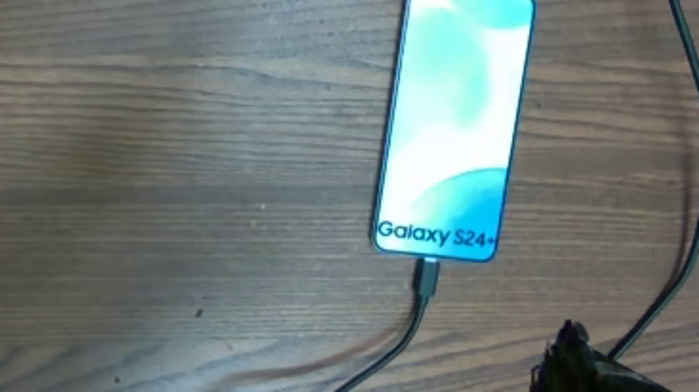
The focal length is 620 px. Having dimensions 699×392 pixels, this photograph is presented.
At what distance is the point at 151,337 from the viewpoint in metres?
0.352

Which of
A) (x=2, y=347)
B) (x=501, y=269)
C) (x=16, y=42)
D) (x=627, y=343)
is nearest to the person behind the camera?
(x=16, y=42)

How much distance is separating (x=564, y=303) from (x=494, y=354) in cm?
5.4

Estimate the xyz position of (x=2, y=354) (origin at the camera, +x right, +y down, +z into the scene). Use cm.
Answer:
(-19.7, 9.1, 33.3)

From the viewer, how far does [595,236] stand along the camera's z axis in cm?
40.8

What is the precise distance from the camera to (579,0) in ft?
1.250

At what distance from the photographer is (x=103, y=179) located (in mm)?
331

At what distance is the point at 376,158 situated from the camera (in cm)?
36.6

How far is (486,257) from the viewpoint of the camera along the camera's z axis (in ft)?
1.258

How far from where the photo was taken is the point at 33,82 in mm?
314

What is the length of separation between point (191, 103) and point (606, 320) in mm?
290

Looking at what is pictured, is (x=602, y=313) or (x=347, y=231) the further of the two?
(x=602, y=313)

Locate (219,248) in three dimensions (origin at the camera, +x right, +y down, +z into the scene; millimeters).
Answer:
(-75, 30, 353)

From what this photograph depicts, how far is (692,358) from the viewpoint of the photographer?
438 mm

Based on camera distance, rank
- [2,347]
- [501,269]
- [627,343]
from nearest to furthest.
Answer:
[2,347]
[501,269]
[627,343]

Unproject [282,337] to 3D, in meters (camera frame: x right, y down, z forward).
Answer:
(-0.041, 0.083, 0.371)

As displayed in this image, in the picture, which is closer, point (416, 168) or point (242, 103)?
point (242, 103)

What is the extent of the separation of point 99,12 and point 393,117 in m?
0.174

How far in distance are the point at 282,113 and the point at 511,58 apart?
5.32 inches

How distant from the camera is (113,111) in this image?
32.6 cm

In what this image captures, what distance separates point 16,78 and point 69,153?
0.050 meters

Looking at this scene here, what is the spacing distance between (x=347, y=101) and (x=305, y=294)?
4.53 inches
